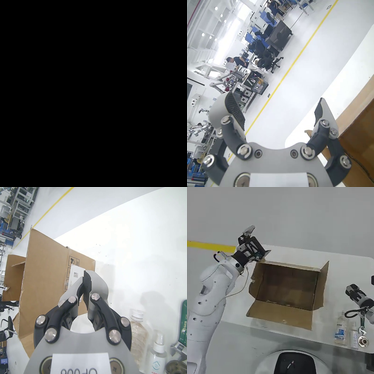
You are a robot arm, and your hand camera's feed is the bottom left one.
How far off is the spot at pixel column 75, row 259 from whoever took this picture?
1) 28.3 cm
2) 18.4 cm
1
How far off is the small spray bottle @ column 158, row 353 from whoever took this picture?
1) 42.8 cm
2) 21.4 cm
2
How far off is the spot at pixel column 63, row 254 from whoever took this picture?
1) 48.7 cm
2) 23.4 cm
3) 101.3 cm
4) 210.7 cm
2
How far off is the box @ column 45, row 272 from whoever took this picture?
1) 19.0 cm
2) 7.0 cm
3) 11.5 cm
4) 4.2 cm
1
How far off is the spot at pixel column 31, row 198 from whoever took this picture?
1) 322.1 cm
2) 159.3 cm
1
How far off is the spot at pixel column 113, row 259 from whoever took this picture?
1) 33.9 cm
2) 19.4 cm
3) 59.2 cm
1
